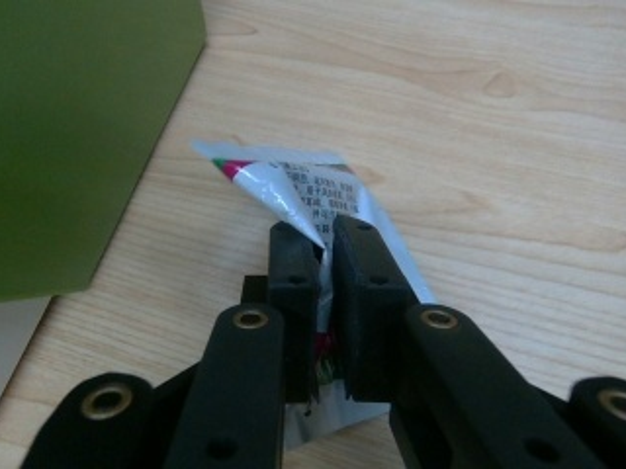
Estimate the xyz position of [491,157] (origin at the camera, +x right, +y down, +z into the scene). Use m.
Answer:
(0.064, -0.028, 0.158)

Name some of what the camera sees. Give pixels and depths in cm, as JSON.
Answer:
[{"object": "silver packet", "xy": [308, 192], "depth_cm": 10.9}]

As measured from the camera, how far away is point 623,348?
129mm

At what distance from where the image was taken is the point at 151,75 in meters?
0.137

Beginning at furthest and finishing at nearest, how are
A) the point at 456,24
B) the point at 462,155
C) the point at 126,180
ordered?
the point at 456,24, the point at 462,155, the point at 126,180

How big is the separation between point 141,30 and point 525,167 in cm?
13.6

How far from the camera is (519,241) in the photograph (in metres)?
0.143

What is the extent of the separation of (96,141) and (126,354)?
62mm

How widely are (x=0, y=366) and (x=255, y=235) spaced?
0.079 meters

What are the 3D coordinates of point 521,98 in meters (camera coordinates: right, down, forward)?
(0.080, -0.053, 0.171)

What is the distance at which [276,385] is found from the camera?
2.26 inches

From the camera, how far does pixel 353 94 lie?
0.169 metres

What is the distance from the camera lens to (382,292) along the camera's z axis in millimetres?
78

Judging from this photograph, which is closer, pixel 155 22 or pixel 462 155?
pixel 155 22

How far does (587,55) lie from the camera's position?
183 mm

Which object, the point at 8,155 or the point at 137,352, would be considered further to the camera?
the point at 137,352

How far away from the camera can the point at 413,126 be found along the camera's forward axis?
16.3 cm

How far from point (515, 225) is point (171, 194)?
0.116m
